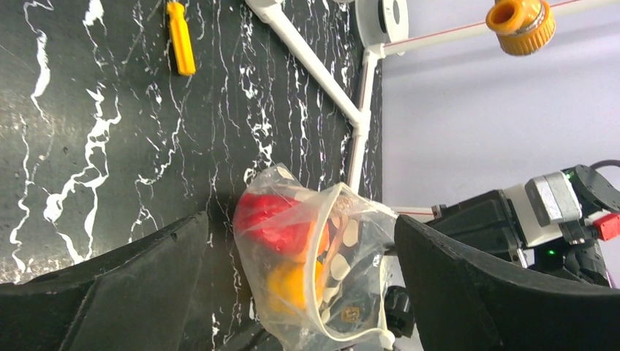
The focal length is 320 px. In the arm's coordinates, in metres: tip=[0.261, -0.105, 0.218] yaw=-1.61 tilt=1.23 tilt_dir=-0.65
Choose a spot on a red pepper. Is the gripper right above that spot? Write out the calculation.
Red pepper: pixel (285, 237)
Where the gripper would land: (87, 201)
Error right in the image ≈ 0.138 m
Error up in the image ≈ -0.041 m
Image right, in the arm's axes = (cos(yaw), sin(yaw)) = (cos(-1.61), sin(-1.61)) = (-0.039, -0.999)
Image up, in the arm's axes = (-sin(yaw), cos(yaw)) = (0.999, -0.039)
Move = error right * image right + error up * image up = 0.138 * (-0.039, -0.999) + (-0.041) * (0.999, -0.039) = (-0.046, -0.136) m
Target = tip + move = (0.261, -0.105) + (-0.046, -0.136) = (0.215, -0.241) m
Distance to move = sqrt((-0.046)^2 + (-0.136)^2) = 0.144 m
Lined up (within 0.02 m)? 0.144 >= 0.02, so no
